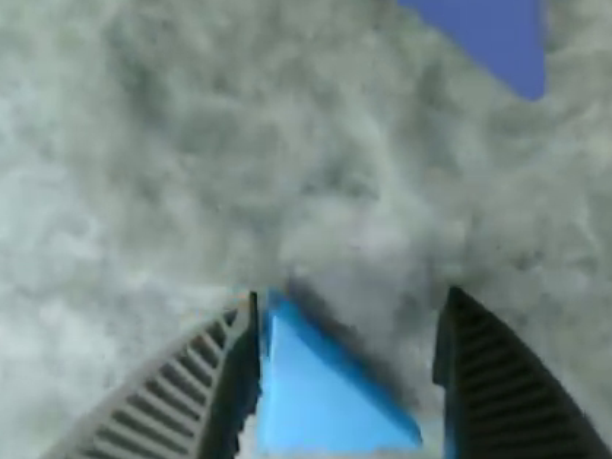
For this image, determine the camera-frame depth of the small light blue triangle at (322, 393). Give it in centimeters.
~11.6cm
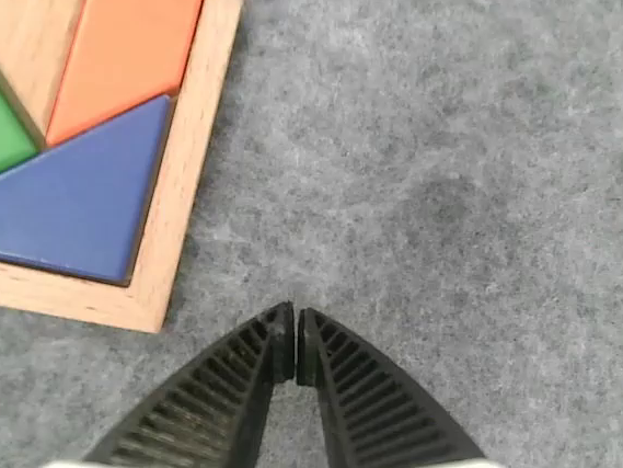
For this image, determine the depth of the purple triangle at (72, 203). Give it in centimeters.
~11.8cm
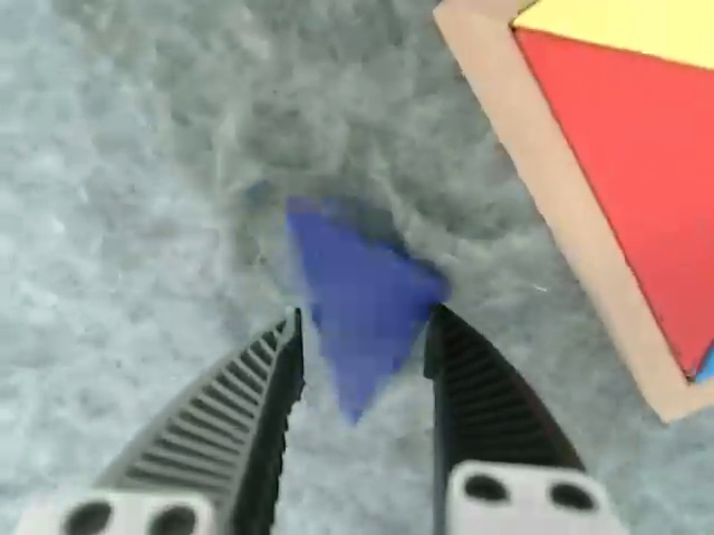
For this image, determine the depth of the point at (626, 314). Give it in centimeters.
~11.5cm
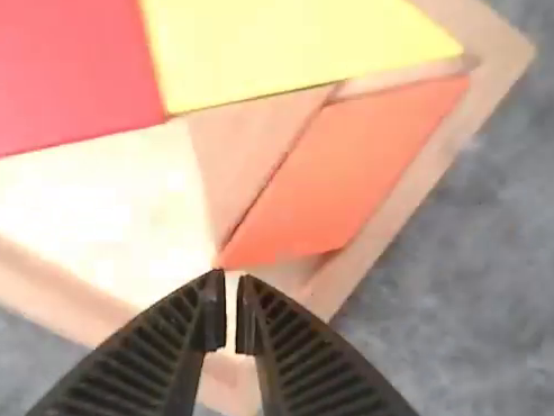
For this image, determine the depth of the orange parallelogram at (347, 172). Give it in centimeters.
~12.7cm
